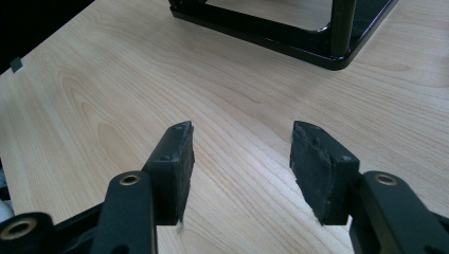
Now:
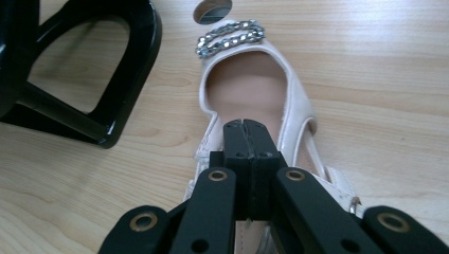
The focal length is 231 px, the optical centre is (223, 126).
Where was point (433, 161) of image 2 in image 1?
out of view
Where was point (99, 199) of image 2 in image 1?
[322, 114]
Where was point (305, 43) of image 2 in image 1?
out of view
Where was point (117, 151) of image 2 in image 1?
[346, 75]
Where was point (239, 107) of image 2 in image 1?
out of view
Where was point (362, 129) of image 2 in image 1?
out of view
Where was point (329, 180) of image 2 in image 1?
out of view
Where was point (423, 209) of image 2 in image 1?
out of view
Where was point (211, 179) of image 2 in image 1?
on the gripper
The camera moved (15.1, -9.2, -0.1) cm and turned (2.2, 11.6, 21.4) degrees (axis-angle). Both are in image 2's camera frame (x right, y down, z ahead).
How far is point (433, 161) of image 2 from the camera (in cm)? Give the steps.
Match in image 1: out of view, so can't triangulate
Depth ≈ 14.5 cm
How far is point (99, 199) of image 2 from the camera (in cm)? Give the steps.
Match in image 1: (322, 114)
Lens distortion: small
Without the rotation = (322, 114) rotated by (-2.2, -11.6, -21.4) degrees = (262, 98)
Disparity in x = 262 - 99 = 163 px
Pixels from centre = 262 - 223 = 39 px
Depth = (focal length × move right - pixels from centre × move ahead) / disparity = (231 × 15.1 - 39 × (-0.1)) / 163 = (3488.1 - (-3.9)) / 163 = 3492 / 163 = 21.4 cm
